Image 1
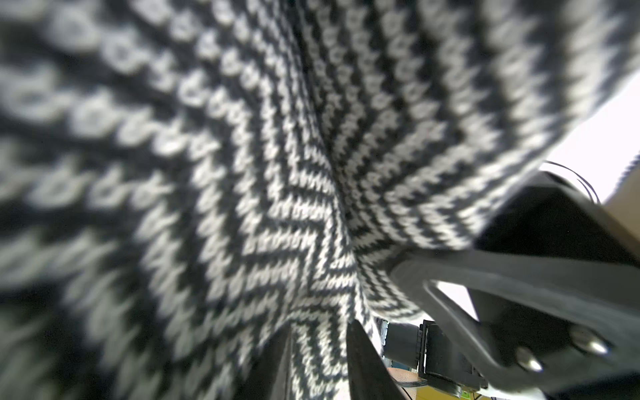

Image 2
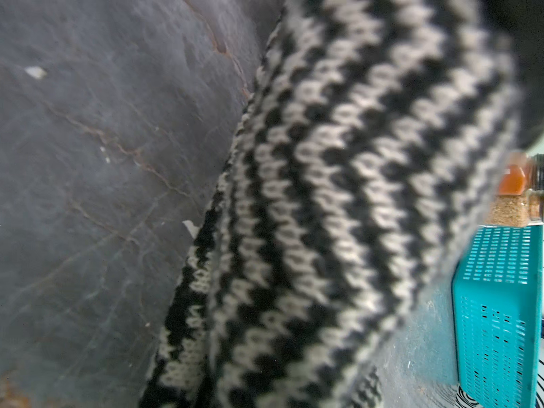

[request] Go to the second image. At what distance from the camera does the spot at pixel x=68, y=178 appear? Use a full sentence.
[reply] The distance from the camera to the spot at pixel x=68, y=178 is 70 millimeters.
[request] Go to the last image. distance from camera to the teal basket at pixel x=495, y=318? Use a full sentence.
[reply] From the lens, the teal basket at pixel x=495, y=318 is about 377 millimeters away.
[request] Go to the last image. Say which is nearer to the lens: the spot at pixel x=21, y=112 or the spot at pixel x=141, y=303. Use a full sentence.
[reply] Between the spot at pixel x=21, y=112 and the spot at pixel x=141, y=303, the one that comes first in depth is the spot at pixel x=21, y=112.
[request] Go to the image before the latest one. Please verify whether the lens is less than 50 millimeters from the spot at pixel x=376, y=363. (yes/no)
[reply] no
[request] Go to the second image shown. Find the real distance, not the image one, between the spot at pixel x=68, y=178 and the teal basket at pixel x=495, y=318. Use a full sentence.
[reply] The segment joining the spot at pixel x=68, y=178 and the teal basket at pixel x=495, y=318 has a length of 566 millimeters.
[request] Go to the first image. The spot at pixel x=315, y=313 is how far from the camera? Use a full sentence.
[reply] The spot at pixel x=315, y=313 appears at a camera distance of 106 millimeters.
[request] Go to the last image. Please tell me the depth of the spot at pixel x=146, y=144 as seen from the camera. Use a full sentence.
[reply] The z-distance from the camera to the spot at pixel x=146, y=144 is 83 millimeters.
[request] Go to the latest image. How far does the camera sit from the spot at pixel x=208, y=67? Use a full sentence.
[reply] From where the picture was taken, the spot at pixel x=208, y=67 is about 96 millimeters away.
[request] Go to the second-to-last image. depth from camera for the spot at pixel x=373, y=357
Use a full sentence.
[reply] The spot at pixel x=373, y=357 sits 69 millimeters from the camera.
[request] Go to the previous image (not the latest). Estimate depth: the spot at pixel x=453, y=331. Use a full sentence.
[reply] Relative to the camera, the spot at pixel x=453, y=331 sits at a depth of 101 millimeters.
